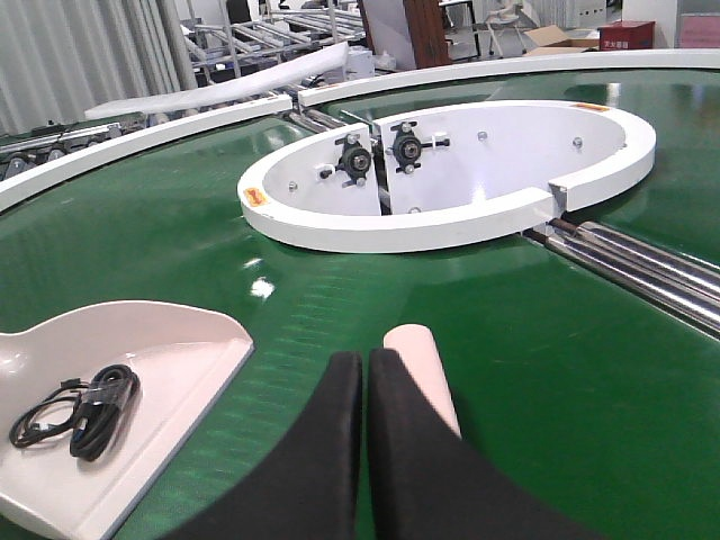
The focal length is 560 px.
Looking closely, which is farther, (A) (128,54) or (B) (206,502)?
(A) (128,54)

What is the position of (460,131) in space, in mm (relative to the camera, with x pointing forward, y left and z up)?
(1143, -201, 245)

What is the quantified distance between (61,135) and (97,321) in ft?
4.919

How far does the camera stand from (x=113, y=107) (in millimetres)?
2136

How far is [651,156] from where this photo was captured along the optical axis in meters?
0.755

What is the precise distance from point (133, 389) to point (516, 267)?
15.57 inches

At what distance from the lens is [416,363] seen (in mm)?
389

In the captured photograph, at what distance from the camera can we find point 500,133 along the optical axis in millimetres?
1113

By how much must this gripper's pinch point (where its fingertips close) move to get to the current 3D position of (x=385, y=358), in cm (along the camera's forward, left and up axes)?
(0.2, -0.5, 0.6)

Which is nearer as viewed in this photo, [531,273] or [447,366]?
[447,366]

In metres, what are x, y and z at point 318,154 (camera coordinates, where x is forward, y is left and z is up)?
(1.063, 0.083, 0.183)

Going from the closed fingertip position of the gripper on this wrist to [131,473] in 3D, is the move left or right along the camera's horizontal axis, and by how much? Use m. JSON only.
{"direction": "left", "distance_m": 0.167}

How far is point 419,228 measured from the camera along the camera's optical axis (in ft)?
2.097

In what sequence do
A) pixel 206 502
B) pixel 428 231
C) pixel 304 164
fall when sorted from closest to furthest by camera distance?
pixel 206 502 < pixel 428 231 < pixel 304 164

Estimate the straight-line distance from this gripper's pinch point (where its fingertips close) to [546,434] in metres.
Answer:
0.308

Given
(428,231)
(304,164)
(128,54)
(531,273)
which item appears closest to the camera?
(531,273)

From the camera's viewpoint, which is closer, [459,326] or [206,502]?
[206,502]

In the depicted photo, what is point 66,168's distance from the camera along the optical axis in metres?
1.199

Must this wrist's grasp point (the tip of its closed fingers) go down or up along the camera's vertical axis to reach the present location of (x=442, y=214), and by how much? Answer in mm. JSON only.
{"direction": "up", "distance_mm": 73}

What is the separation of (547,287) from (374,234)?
20.3 cm

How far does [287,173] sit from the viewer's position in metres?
0.992

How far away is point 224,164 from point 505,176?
571 mm

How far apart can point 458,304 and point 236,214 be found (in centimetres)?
44.7

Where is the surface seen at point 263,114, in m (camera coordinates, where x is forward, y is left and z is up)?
(1.553, 0.274, 0.380)

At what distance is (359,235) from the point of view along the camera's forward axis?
25.95 inches

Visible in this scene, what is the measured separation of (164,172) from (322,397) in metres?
1.142

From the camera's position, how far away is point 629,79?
52.08 inches
